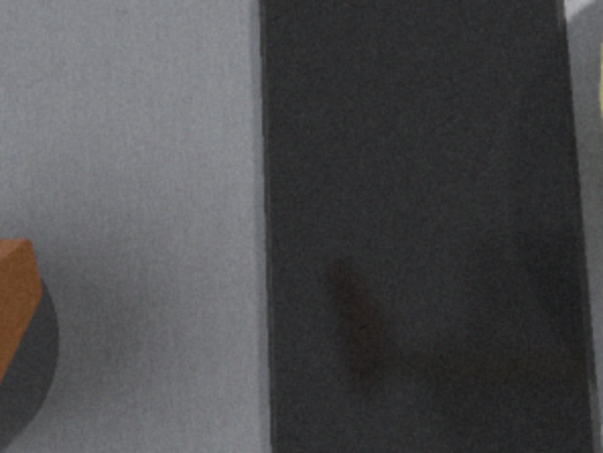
Pixel (x=331, y=128) is how far from the camera (mm)? Roughly is fine. Answer in a sentence.

The camera is 205 mm from pixel (x=331, y=128).

How far away from the viewer does the phone located at (x=425, y=218) sit (mm)? Roughly is fine. Answer in a sentence.

The phone located at (x=425, y=218) sits about 198 mm away.

I need to know if pixel (x=516, y=106) is closer than 100 mm to the camera. Yes or no?

No.

